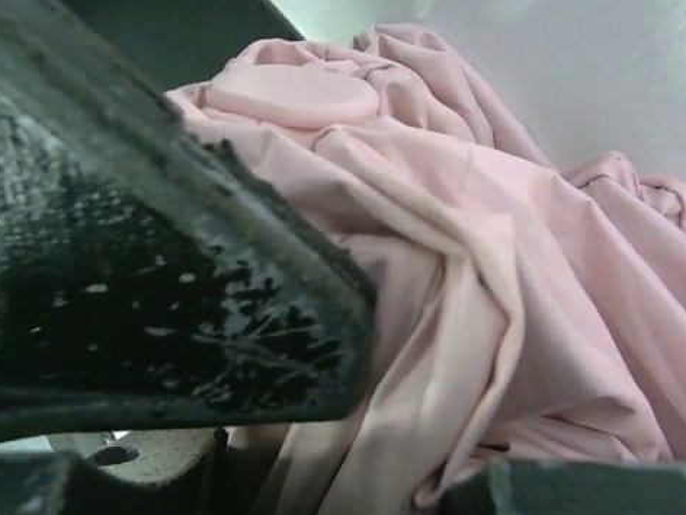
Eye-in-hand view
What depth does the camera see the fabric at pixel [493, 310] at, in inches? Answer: 2.9 in
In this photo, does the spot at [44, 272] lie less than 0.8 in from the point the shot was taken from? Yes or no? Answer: no
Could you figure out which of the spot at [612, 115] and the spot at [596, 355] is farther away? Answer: the spot at [612, 115]
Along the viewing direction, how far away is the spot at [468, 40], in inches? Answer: 4.5 in
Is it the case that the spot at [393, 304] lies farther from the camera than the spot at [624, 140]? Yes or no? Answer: no
